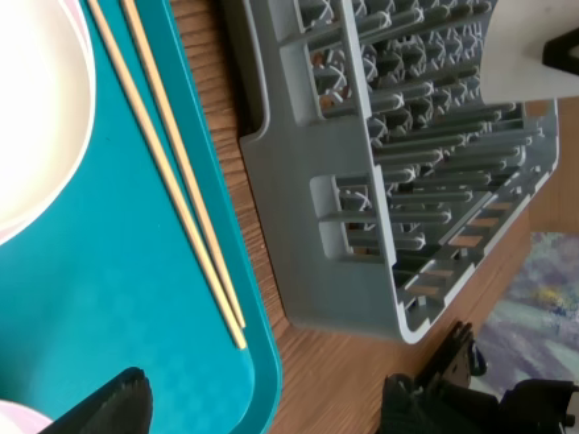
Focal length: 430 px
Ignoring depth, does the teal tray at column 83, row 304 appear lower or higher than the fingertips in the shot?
In the shot, the teal tray at column 83, row 304 appears higher than the fingertips.
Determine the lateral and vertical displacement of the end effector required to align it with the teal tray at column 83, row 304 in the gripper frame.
Aligning the claw with the teal tray at column 83, row 304 in gripper coordinates takes 10.0 cm left and 6.2 cm down.
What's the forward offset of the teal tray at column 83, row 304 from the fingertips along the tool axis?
Along the gripper's pointing direction, the teal tray at column 83, row 304 lies ahead of the fingertips by 12.3 cm.
